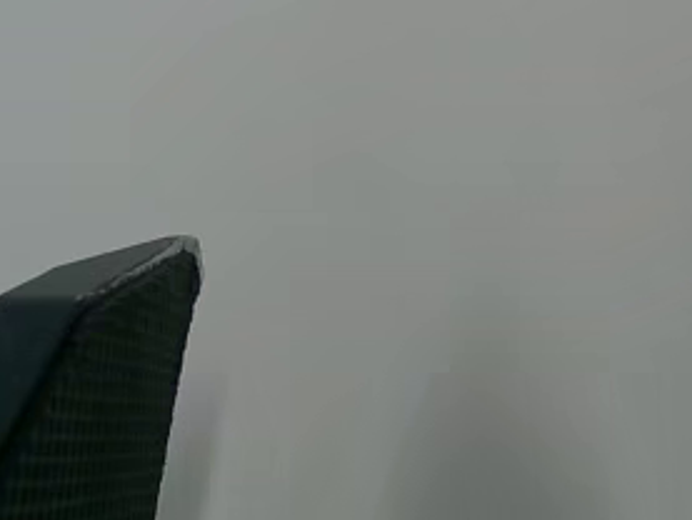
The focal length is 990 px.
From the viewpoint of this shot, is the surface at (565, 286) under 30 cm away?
Yes.

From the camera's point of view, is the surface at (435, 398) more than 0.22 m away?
No.

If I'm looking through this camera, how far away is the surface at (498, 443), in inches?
5.0 in.

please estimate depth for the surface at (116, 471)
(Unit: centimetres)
8.2 cm.

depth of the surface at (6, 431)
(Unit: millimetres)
66 mm.

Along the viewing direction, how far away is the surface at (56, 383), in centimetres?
7.0 cm.

